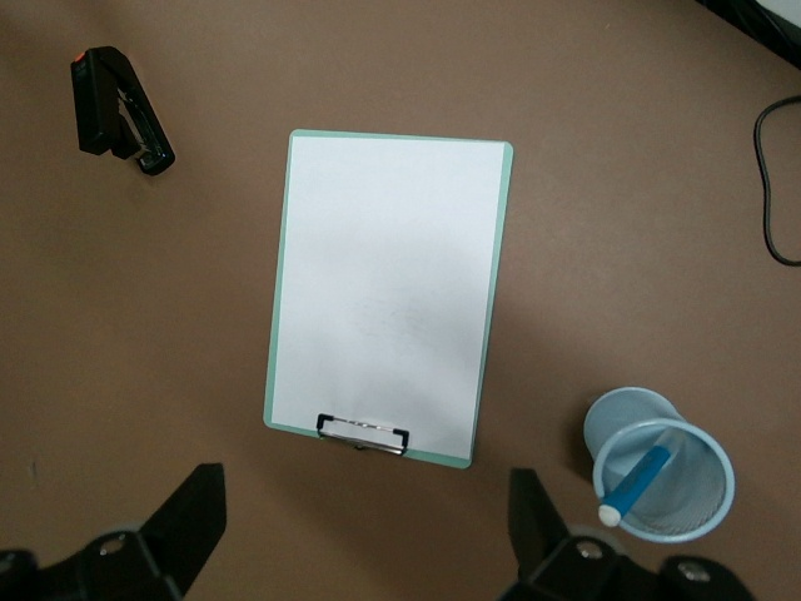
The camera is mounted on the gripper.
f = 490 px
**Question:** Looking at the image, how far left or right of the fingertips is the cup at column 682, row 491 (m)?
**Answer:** 0.228 meters to the right

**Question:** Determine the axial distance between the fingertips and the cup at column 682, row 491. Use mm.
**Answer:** 193 millimeters

